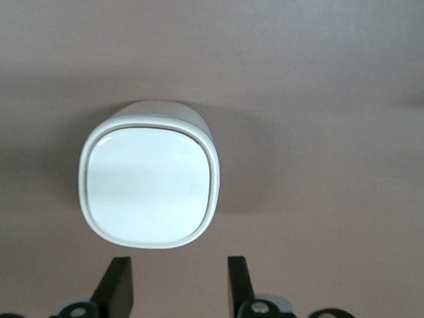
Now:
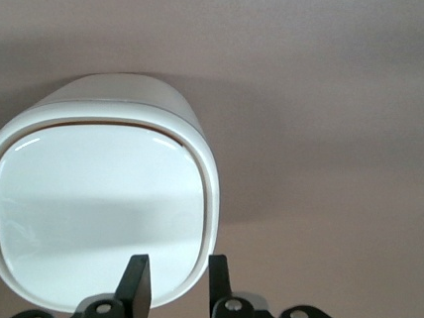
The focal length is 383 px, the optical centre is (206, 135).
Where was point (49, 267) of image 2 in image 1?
[113, 214]
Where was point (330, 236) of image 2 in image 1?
[307, 229]
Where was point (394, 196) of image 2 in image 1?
[357, 201]
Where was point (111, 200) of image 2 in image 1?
[154, 174]
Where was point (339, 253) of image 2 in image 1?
[315, 243]
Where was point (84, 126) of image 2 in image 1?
[142, 129]
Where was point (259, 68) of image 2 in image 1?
[255, 102]
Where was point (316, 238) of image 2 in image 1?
[297, 230]
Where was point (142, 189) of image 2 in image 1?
[172, 168]
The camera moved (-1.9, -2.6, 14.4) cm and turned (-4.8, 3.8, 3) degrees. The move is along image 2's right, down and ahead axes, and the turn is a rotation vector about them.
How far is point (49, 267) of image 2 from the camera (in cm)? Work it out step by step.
In image 1: (113, 214)
Lens distortion: small
Without the rotation = (113, 214) rotated by (4.8, -3.8, -3) degrees = (91, 188)
Parallax in y = 188 - 267 = -79 px
Pixels from centre = 188 - 135 = 53 px
Depth = (focal length · move down - pixels from centre · move ahead) / parallax = (383 · (-2.6) - 53 · 14.4) / (-79) = (-995.8 - 763.2) / (-79) = -1759 / (-79) = 22.3 cm
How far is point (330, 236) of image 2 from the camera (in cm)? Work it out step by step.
In image 1: (307, 229)
Lens distortion: small
Without the rotation = (307, 229) rotated by (4.8, -3.8, -3) degrees = (283, 190)
Parallax in x = 283 - 330 = -47 px
Pixels from centre = 283 - 206 = 77 px
Depth = (focal length · move right - pixels from centre · move ahead) / parallax = (383 · (-1.9) - 77 · 14.4) / (-47) = (-727.7 - 1108.8) / (-47) = -1836.5 / (-47) = 39.1 cm
